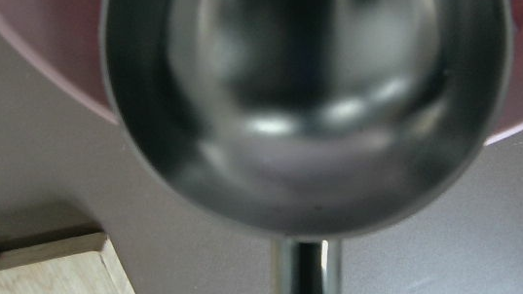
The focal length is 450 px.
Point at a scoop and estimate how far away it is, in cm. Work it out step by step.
Position in the image: (309, 84)
Edge pixels: (123, 122), (490, 122)
Size in the image = 490 - 123 = 367 px
Actual size ~ 9.5 cm
Distance = focal length * actual size / size in the image = 450 * 9.5 / 367 = 11.6 cm
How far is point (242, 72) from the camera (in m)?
0.122
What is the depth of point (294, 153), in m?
0.119
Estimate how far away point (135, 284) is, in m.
0.268
